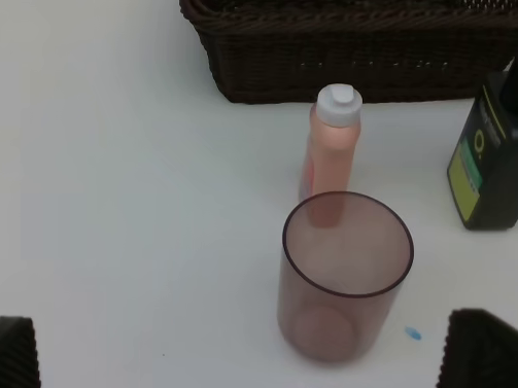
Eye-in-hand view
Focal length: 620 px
Comparing the dark brown wicker basket located at (402, 14) with the cup, the object farther away from the gripper's fingertips is the dark brown wicker basket.
Of the dark green bottle located at (498, 166) and the pink bottle located at (336, 110), the object with the larger distance to the gripper's fingertips is the dark green bottle.
